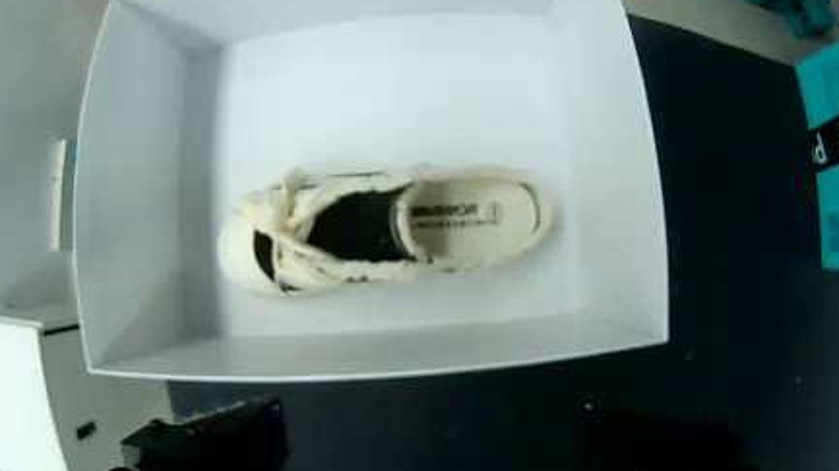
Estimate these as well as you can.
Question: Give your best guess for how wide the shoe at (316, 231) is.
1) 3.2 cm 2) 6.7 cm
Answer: 2

